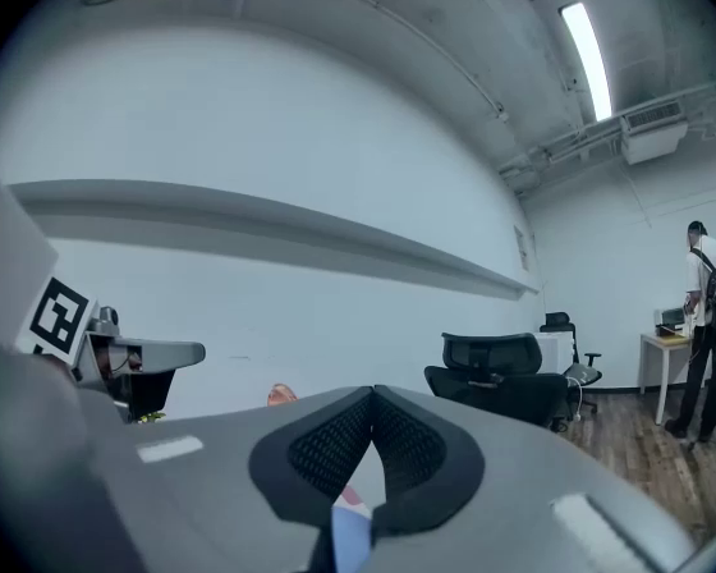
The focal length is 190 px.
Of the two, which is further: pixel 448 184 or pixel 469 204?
pixel 469 204

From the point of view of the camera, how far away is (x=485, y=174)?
1618 mm

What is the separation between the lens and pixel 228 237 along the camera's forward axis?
0.613m

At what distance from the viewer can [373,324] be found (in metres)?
0.842

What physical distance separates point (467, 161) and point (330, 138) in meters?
1.419

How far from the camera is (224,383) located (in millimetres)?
526

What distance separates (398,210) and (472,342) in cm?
61.9

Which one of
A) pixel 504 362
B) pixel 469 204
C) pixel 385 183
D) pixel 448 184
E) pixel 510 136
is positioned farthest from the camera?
pixel 510 136

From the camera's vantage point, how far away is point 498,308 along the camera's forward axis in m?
1.509

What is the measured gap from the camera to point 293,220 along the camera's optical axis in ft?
2.225

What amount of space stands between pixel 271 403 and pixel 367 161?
38.88 inches

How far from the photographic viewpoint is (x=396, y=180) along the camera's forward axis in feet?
2.792

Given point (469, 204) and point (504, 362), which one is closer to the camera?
point (504, 362)

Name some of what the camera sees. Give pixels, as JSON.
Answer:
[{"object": "blue strip", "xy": [348, 539]}]

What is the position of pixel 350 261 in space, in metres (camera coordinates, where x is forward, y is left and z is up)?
(0.841, 0.031, 0.110)

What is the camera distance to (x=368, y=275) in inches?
34.47

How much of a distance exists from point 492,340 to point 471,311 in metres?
0.925

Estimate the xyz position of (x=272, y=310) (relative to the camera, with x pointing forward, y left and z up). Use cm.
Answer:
(65.5, 30.2, -8.3)
